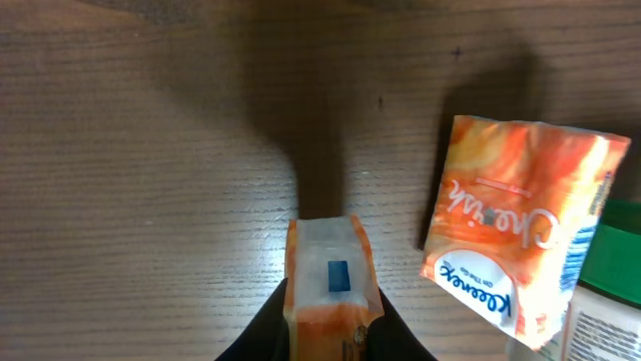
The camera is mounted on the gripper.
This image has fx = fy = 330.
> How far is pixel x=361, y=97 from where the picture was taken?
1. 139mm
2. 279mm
1. 139mm
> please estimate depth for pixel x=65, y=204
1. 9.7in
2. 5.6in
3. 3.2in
2. 5.6in
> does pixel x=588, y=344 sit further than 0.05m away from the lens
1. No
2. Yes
2. Yes
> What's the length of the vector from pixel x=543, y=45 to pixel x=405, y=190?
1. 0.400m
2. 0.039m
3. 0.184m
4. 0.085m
4. 0.085m
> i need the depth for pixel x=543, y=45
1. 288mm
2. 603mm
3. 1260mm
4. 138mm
4. 138mm
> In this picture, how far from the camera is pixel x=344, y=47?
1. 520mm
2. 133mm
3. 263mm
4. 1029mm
2. 133mm
